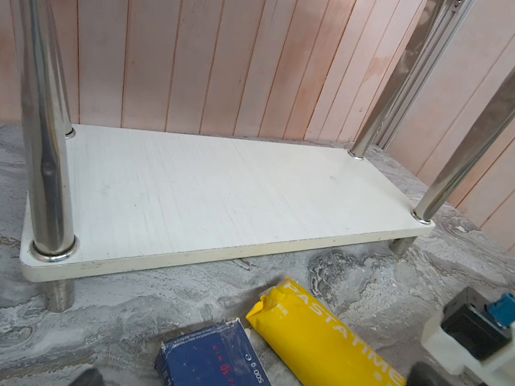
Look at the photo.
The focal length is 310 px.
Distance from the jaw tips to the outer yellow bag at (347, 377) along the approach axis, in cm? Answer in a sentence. Only counting the approach direction, the outer yellow bag at (347, 377) is forward of the fingertip plane by 10.8 centimeters.
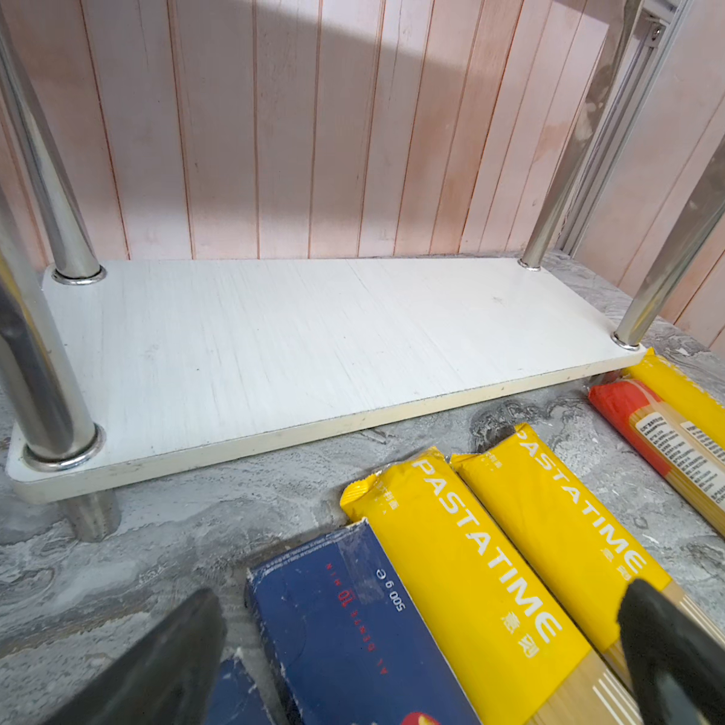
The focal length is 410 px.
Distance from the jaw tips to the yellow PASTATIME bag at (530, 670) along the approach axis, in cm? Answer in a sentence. Only counting the approach direction, the yellow PASTATIME bag at (530, 670) is forward of the fingertip plane by 5.9 centimeters.
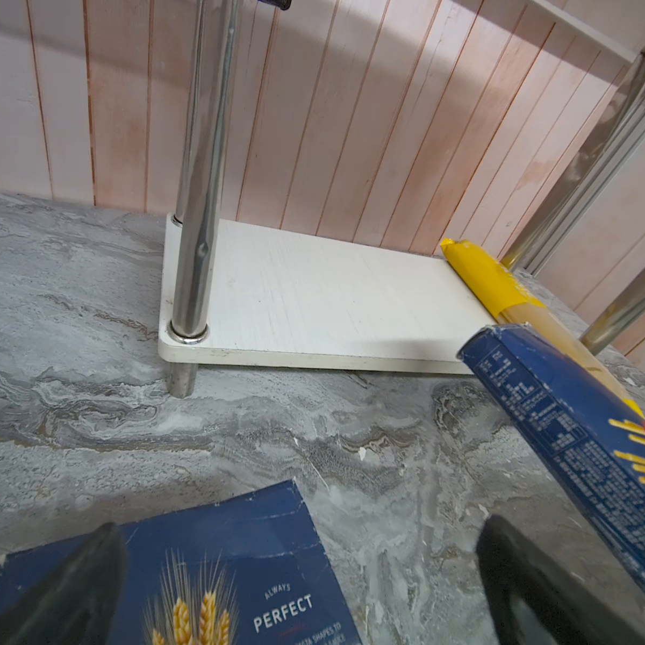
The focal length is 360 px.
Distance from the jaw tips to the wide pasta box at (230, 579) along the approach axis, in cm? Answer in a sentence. Only counting the approach direction, the wide pasta box at (230, 579) is forward of the fingertip plane by 4.0 centimeters.
